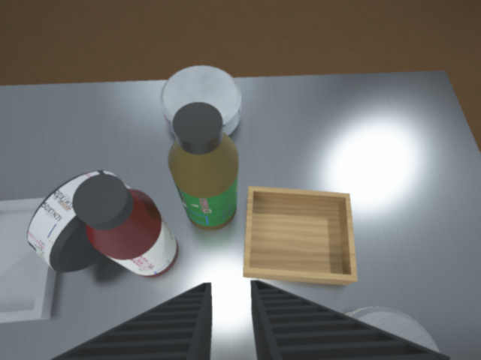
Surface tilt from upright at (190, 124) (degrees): 90
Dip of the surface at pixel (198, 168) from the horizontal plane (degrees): 67
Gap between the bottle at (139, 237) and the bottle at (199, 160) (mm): 20
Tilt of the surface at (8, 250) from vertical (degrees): 90
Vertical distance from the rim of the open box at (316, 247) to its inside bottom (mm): 23
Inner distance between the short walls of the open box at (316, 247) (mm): 86
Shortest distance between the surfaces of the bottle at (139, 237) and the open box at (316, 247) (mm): 61
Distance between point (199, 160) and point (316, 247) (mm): 158
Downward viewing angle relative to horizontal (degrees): 65
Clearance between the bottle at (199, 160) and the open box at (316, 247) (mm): 10
